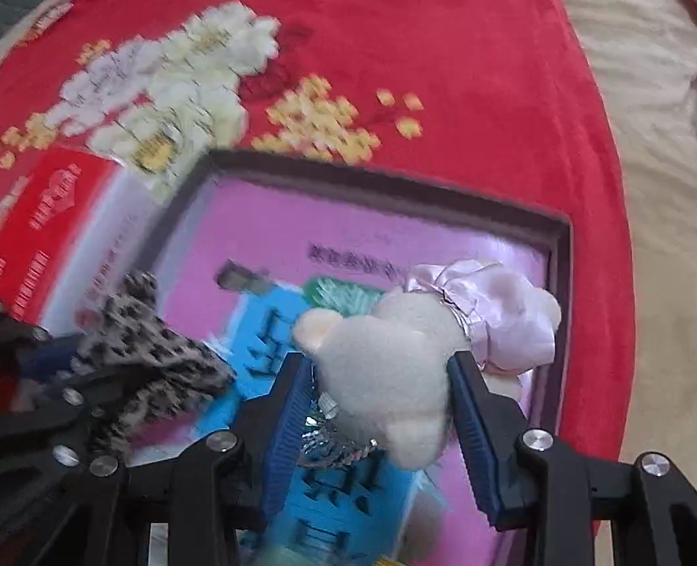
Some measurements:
[request] Give me the difference in range between the surface at <404, 183> and the surface at <455, 274>, the first being farther.
[reply] I'd say 77 millimeters.
[request] Determine whether the surface at <181, 18> or the surface at <378, 154> is closer to the camera.
[reply] The surface at <378, 154> is closer to the camera.
[request] need distance the surface at <378, 154> to the surface at <404, 183>
[reply] They're about 56 millimeters apart.
[request] hey which is further back, the surface at <165, 14> or the surface at <333, 128>
[reply] That's the surface at <165, 14>.
[request] What's the camera's distance to the surface at <691, 52>?
[reply] Approximately 330 millimeters.
[request] Can you measure the surface at <165, 14> to the surface at <455, 274>?
[reply] Close to 497 millimeters.
